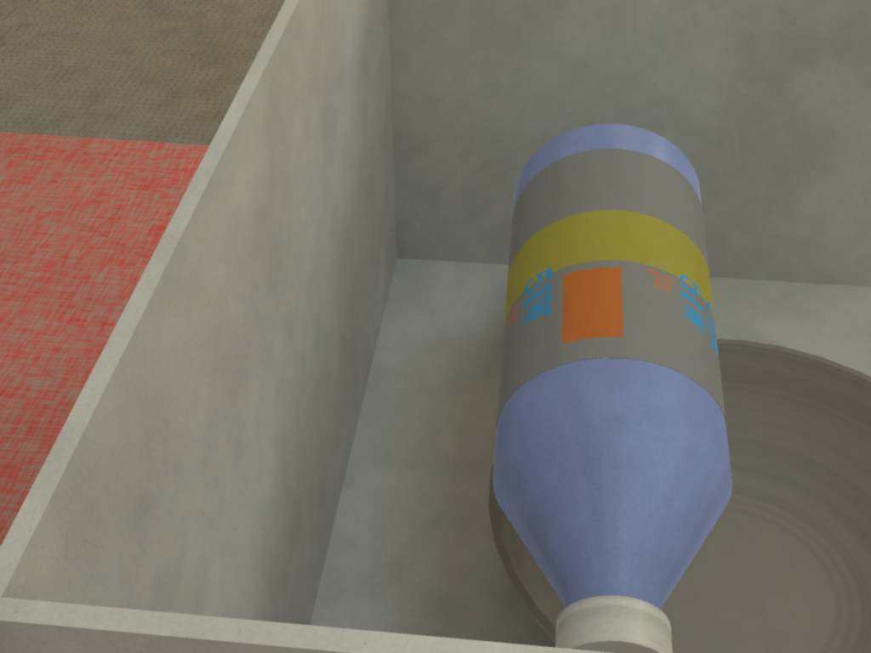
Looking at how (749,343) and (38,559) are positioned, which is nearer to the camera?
(38,559)

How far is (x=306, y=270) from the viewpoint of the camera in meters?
0.383

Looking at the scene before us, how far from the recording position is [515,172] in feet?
1.876

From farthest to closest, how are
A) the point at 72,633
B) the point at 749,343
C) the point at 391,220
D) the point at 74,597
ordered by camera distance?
the point at 391,220 → the point at 749,343 → the point at 74,597 → the point at 72,633

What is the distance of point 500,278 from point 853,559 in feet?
0.759

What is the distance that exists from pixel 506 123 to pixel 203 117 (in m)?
1.918

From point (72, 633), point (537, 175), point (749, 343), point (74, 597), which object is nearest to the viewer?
point (72, 633)

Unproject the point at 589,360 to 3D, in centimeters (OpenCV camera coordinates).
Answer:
(4.4, 1.0, 32.7)

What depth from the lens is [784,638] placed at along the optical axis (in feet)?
1.379

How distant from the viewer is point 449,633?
0.428m

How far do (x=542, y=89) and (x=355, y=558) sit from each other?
0.236m

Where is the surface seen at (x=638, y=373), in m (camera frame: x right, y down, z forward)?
(0.057, 0.013, 0.322)

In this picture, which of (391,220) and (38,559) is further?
(391,220)

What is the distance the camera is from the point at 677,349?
1.094 feet

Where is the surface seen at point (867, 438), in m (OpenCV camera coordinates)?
(0.173, 0.045, 0.460)

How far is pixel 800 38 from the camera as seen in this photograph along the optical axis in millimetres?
512

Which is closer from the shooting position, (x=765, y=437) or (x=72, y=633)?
(x=72, y=633)

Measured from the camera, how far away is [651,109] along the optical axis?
54.2 centimetres

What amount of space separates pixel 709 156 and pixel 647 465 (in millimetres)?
284

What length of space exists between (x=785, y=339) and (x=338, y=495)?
235 mm

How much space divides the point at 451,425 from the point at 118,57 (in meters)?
2.295

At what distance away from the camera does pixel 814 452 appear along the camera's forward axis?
47.0cm

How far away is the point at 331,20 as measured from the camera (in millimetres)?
397
